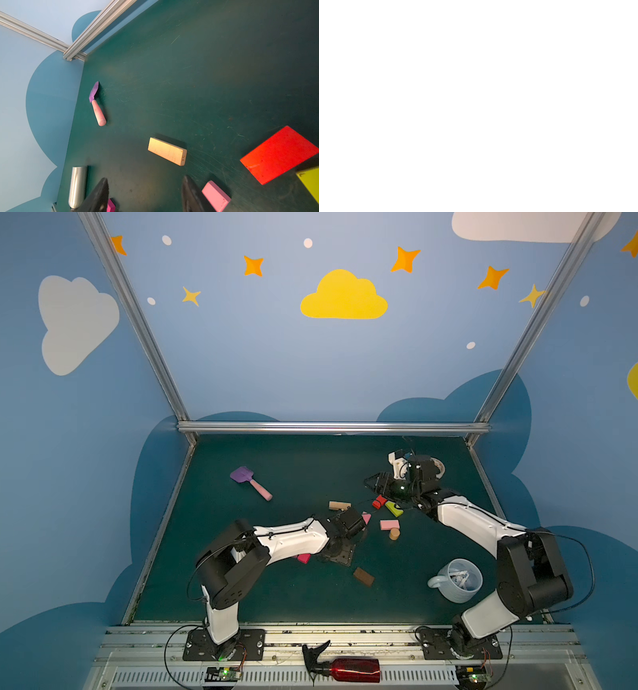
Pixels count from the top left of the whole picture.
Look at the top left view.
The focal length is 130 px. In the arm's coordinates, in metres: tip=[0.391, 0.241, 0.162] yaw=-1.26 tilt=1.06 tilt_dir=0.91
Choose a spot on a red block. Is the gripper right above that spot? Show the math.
Red block: pixel (279, 155)
Where the gripper would land: (212, 170)
Gap right in the picture ≈ 0.074 m
Gap up in the picture ≈ 0.017 m
Picture right, in the arm's axes = (cos(yaw), sin(yaw)) = (cos(-1.26), sin(-1.26)) = (0.306, -0.952)
Picture up, in the arm's axes = (-sin(yaw), cos(yaw)) = (0.952, 0.306)
Move = gap right × picture right + gap up × picture up = 0.074 × (0.306, -0.952) + 0.017 × (0.952, 0.306) = (0.039, -0.065) m
Goal = tip + move = (0.391, 0.241) + (0.039, -0.065) = (0.430, 0.176) m
Distance to move = √(0.039² + (-0.065)²) = 0.076 m
Lined up (within 0.02 m)? 0.076 ≥ 0.02, so no
